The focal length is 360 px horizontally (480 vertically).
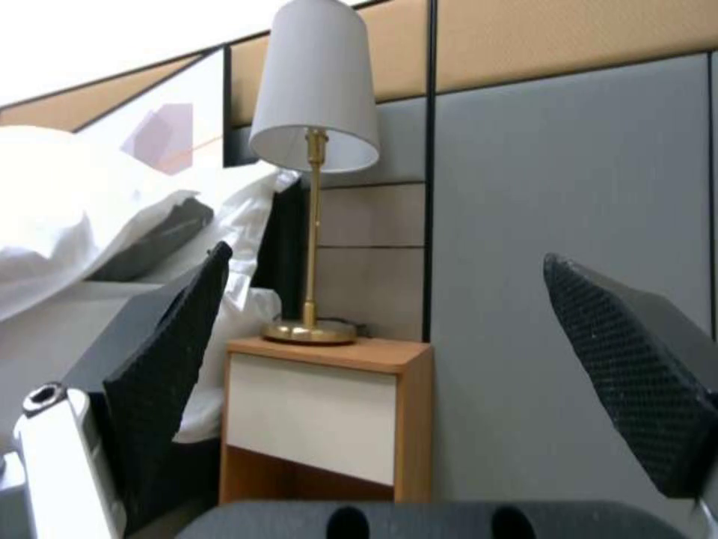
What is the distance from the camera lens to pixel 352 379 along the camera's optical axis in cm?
63.2

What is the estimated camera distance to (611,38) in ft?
2.554

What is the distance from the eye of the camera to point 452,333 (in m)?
0.861

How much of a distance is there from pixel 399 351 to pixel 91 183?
1.923ft

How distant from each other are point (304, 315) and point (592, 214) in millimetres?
641

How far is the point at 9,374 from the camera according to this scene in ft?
1.475

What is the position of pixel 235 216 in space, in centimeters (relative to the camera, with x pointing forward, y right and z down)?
(90.1, -31.0, -8.8)

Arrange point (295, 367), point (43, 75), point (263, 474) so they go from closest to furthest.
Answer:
point (295, 367) < point (263, 474) < point (43, 75)

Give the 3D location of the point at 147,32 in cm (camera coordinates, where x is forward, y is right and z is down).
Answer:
(136.9, -80.7, -65.4)

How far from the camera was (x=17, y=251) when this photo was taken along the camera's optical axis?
444 millimetres

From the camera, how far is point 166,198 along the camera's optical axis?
0.685 m

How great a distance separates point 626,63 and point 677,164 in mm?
188

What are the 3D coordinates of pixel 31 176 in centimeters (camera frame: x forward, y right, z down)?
(51.8, -47.3, -9.4)

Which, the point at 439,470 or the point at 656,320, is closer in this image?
the point at 656,320

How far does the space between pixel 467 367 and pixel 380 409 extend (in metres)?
0.310

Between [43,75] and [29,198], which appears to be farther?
[43,75]

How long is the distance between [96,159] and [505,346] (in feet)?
2.755

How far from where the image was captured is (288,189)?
102.5cm

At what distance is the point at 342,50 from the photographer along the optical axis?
0.770 m

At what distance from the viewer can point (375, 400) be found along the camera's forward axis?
0.616m

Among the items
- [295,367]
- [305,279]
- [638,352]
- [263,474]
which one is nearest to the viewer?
[638,352]

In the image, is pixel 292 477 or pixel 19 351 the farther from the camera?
pixel 292 477

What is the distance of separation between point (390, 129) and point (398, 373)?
541 millimetres
